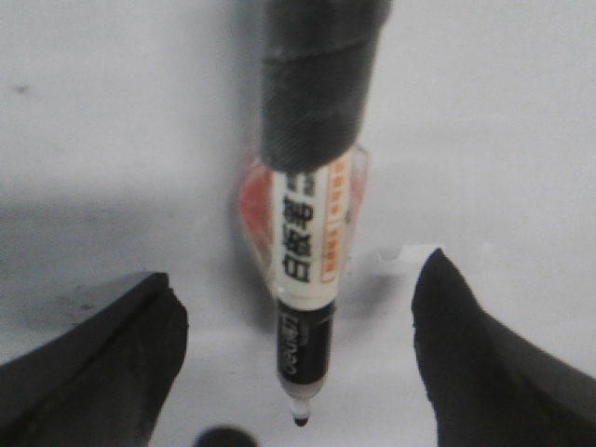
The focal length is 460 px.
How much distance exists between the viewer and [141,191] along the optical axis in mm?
111

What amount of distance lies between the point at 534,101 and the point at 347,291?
0.229ft

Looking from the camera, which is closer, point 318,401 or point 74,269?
point 74,269

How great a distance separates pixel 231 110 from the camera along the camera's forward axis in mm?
102

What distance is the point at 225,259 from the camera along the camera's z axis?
12.5 cm

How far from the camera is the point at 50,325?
132 millimetres

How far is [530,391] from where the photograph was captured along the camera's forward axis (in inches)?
2.78

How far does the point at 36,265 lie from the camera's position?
4.72 inches

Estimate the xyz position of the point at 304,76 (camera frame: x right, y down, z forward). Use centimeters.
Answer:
(0.1, -2.0, 7.4)

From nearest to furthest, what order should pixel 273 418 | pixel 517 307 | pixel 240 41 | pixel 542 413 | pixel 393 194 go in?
1. pixel 542 413
2. pixel 240 41
3. pixel 393 194
4. pixel 517 307
5. pixel 273 418

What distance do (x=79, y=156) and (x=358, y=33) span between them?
0.230 ft

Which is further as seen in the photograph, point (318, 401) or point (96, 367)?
point (318, 401)

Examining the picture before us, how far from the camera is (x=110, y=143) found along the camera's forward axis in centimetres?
10.3

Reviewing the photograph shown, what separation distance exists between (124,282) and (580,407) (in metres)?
0.107

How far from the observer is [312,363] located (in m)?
0.114

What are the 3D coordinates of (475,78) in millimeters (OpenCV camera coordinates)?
(39, -28, 102)

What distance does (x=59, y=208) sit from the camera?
0.365ft

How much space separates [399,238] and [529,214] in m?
0.036

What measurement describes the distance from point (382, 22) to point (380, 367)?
0.392 feet

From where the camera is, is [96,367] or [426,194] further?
[426,194]

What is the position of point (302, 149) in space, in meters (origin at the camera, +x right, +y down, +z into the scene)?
(0.001, -0.010, 0.082)

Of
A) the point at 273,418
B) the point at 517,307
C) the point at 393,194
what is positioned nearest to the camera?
the point at 393,194
